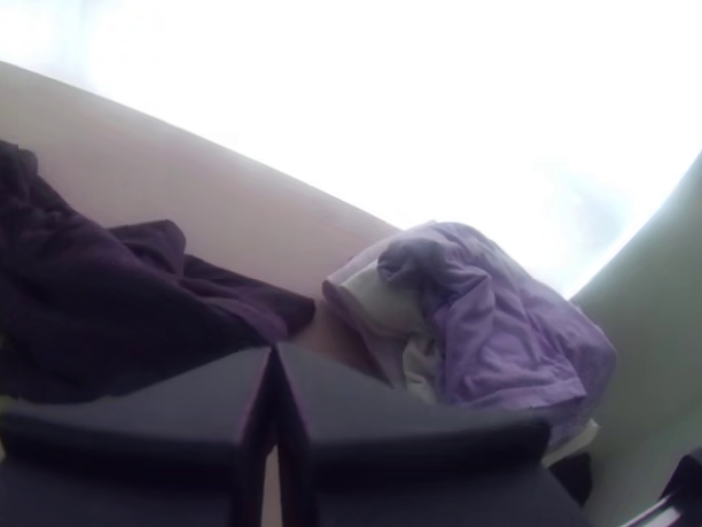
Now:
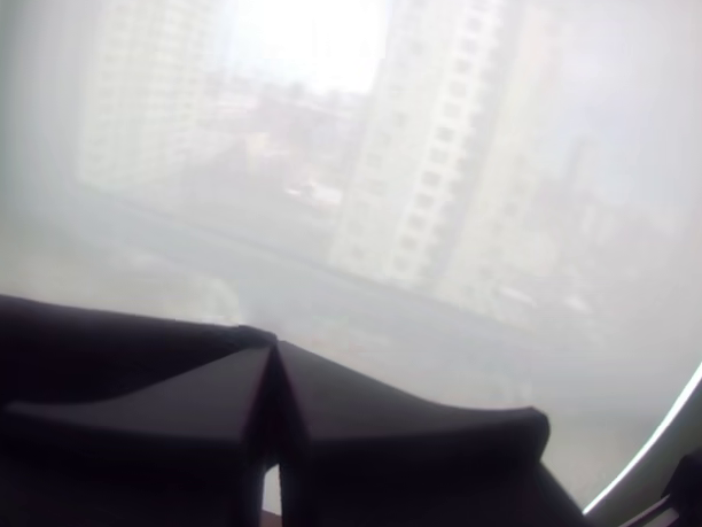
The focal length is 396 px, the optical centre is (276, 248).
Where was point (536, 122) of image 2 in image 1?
out of view
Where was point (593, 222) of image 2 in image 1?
[556, 10]
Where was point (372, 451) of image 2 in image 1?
on the gripper
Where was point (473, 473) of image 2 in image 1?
on the gripper
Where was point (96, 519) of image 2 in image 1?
on the gripper
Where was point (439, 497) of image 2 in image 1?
on the gripper
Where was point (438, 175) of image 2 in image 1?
out of view
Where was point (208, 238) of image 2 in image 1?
out of view
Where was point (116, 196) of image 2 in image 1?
out of view
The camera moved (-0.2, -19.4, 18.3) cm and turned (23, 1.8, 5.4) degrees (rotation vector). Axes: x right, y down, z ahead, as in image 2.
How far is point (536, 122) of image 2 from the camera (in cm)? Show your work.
In image 1: out of view, so can't triangulate
Depth by eye ≈ 39.2 cm
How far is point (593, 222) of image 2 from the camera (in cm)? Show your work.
In image 1: (556, 10)
Lens distortion: too large to triangulate
Depth by eye ≈ 39.8 cm
